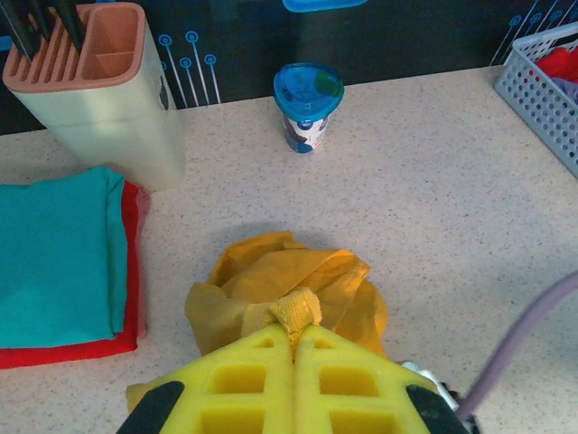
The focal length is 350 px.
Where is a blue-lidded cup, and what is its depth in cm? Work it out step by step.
Location: (308, 107)
Endpoints: (273, 89), (329, 118)
Size in the image = √((329 - 273)² + (118 - 89)²) = 63 px
Physical size ≈ 8.4 cm
Depth = focal length · physical size / size in the image = 350 · 8.4 / 63 = 46.7 cm
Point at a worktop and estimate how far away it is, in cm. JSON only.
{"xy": [452, 226], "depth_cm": 49.1}
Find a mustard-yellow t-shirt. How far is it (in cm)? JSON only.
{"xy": [289, 280], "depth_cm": 39.5}
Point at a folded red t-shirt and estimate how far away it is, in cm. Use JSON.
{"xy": [63, 348], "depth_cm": 37.0}
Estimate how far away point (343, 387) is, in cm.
7.2
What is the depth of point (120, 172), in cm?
46.3
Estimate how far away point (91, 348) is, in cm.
37.6
